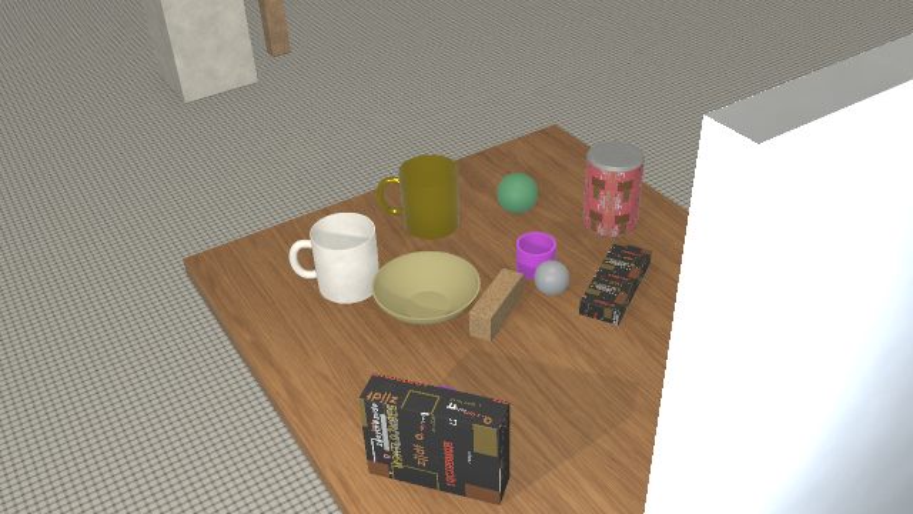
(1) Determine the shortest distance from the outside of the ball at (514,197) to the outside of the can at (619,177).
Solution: 0.065 m
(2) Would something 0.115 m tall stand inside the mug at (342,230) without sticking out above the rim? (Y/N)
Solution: N
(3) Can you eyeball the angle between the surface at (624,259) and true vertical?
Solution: 90°
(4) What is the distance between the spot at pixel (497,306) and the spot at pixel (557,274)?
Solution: 0.092 m
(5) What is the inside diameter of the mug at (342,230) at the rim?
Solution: 0.077 m
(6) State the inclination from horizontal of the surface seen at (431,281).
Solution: 34°
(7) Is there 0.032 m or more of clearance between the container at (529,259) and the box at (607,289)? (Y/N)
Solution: Y
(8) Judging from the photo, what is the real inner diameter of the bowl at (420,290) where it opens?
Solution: 0.126 m
